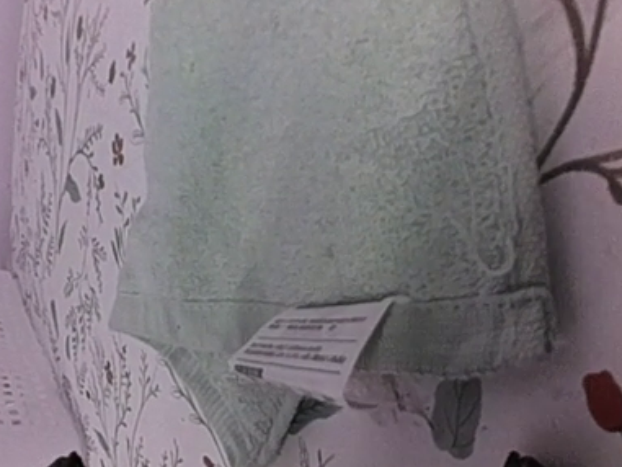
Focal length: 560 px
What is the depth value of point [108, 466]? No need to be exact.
32cm
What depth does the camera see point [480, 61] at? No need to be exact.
10cm
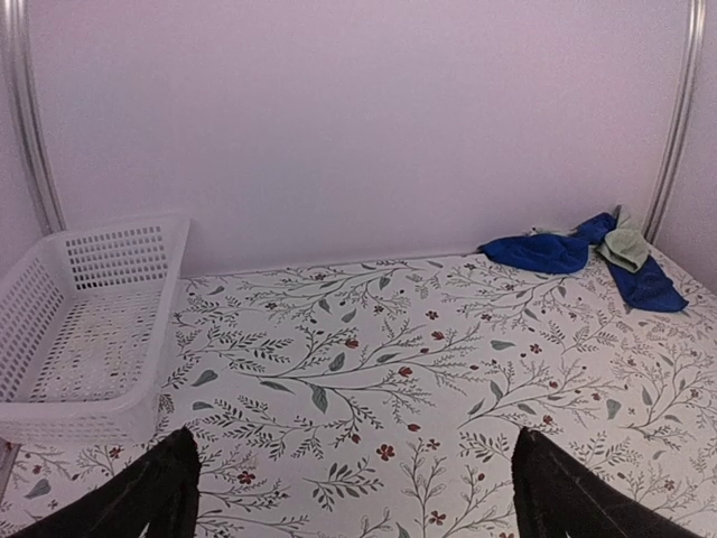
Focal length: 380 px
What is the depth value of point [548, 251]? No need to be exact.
59cm
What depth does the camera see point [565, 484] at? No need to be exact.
6cm
